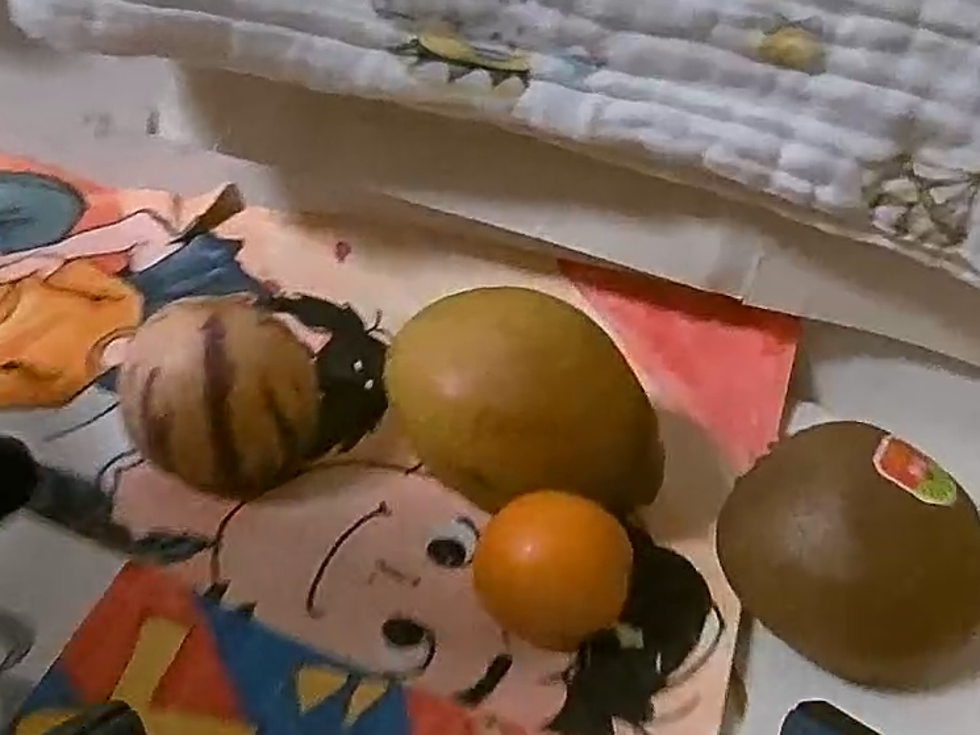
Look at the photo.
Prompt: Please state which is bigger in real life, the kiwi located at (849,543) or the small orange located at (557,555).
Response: kiwi

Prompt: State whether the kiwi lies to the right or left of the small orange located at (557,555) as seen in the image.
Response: right

